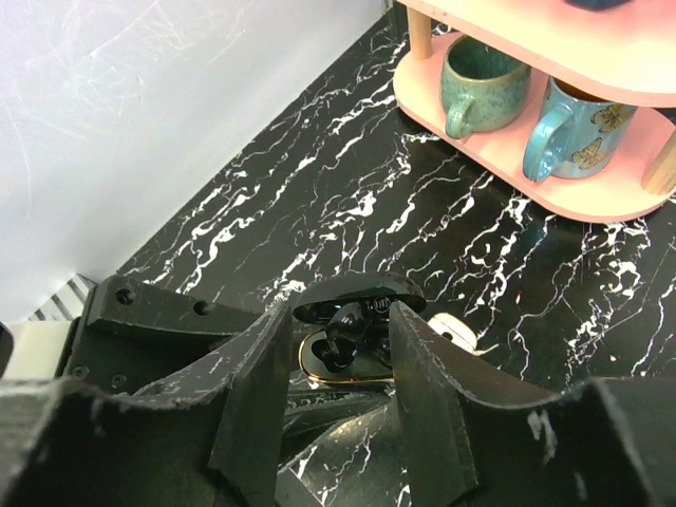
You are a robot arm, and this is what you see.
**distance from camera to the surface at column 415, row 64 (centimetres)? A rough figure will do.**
The depth is 60 centimetres.

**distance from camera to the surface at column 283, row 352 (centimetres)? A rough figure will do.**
The depth is 13 centimetres.

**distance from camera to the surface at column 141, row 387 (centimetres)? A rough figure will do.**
The depth is 17 centimetres.

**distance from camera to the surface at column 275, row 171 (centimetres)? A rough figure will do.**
The depth is 61 centimetres.

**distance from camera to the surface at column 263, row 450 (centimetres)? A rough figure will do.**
The depth is 10 centimetres.

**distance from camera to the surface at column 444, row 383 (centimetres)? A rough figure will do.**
The depth is 8 centimetres.

